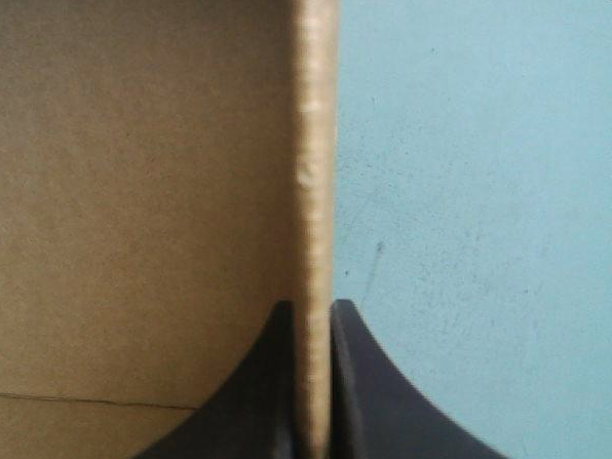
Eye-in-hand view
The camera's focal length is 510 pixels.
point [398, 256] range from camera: 0.439 meters
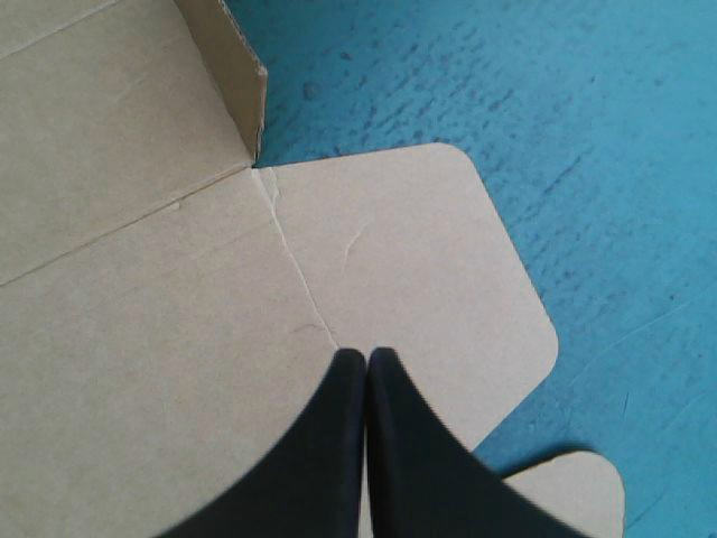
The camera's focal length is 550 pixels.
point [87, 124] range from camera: 0.268 meters
